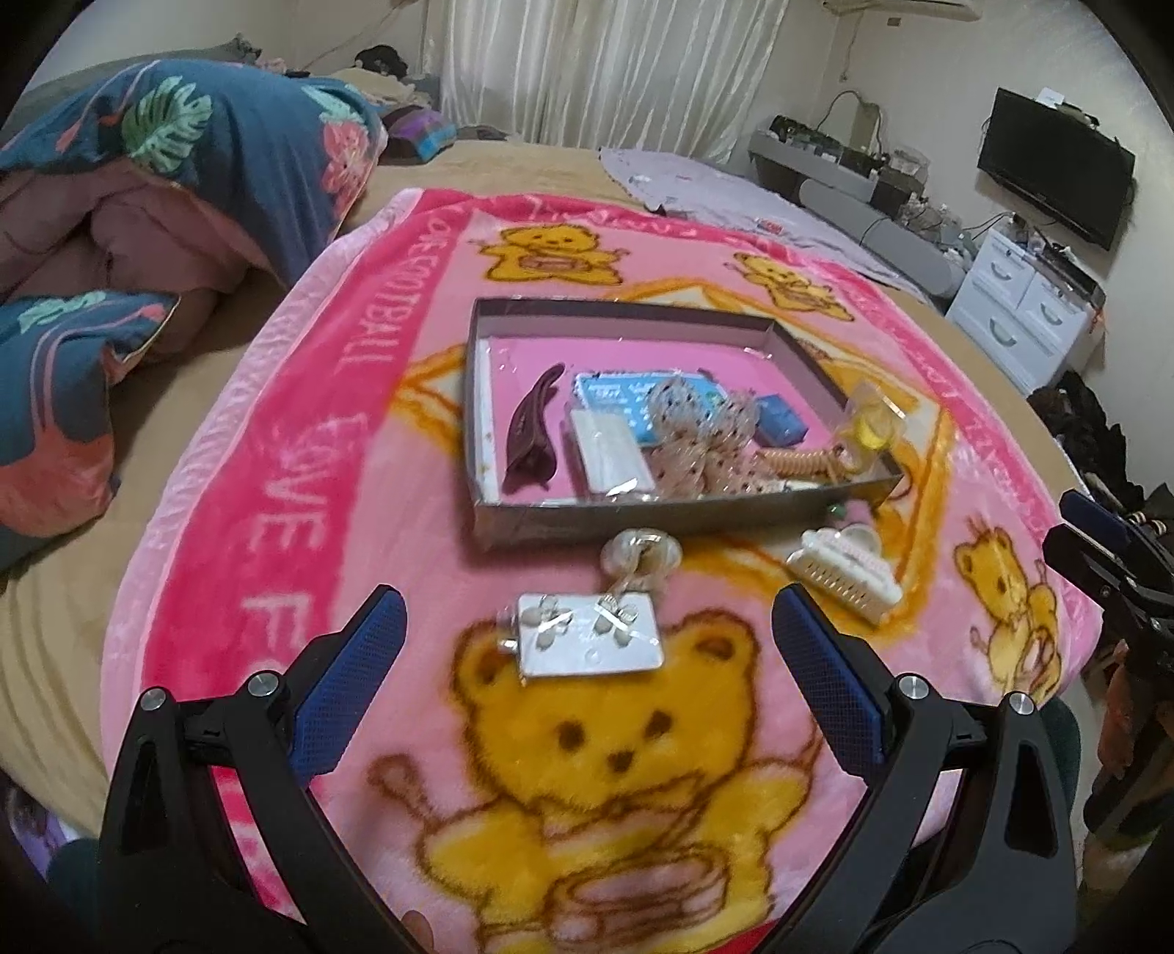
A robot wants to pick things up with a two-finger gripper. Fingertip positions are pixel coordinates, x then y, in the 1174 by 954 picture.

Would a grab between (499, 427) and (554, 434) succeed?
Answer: Yes

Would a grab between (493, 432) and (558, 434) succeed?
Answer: Yes

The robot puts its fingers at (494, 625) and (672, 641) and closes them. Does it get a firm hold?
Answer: Yes

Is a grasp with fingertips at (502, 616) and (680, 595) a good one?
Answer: Yes

